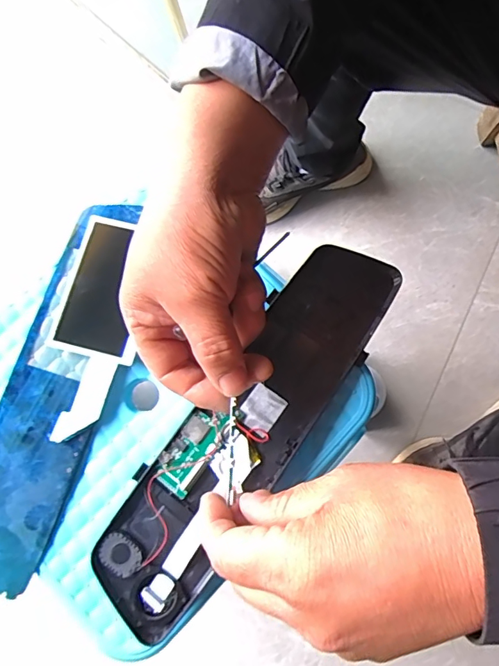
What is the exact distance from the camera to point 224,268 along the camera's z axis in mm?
247

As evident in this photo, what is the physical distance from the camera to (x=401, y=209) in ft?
2.692

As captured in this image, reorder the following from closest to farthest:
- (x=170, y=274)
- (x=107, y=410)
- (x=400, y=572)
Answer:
(x=400, y=572) → (x=170, y=274) → (x=107, y=410)

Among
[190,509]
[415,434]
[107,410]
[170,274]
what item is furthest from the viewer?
[415,434]

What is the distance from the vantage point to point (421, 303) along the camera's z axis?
793 mm

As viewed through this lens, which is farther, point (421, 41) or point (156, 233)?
point (421, 41)

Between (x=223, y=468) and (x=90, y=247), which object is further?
(x=90, y=247)

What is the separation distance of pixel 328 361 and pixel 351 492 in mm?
137

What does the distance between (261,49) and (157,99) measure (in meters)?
0.779

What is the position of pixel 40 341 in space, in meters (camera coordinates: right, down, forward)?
(-0.157, 0.005, 0.366)

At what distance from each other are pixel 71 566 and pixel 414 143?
0.844m

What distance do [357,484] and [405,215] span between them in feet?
2.339

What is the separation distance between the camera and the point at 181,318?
9.85 inches

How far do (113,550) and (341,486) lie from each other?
0.563 ft

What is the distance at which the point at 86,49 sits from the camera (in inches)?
39.42

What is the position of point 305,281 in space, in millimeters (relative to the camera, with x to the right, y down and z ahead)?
(44, -40, 344)

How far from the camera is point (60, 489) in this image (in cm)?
34.4

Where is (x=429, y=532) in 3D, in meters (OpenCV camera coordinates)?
(0.073, 0.079, 0.184)

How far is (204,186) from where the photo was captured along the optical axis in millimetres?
239

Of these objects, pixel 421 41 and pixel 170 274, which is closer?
pixel 170 274

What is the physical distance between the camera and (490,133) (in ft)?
2.513

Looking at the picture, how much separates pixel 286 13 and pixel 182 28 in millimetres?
440

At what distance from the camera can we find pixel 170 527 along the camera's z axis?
31.5 centimetres
